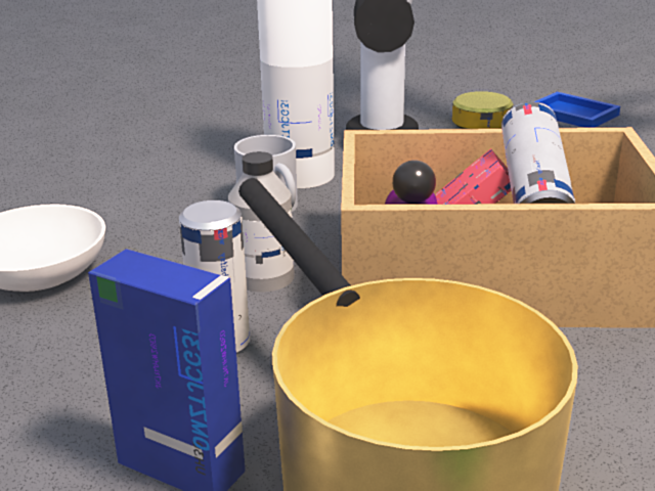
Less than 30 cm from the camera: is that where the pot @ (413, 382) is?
Nope.

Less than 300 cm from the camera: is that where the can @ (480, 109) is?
Yep.

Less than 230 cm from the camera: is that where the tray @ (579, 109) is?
Yep.

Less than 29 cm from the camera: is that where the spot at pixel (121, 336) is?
Nope.

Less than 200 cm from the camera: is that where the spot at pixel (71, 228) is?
Yep.

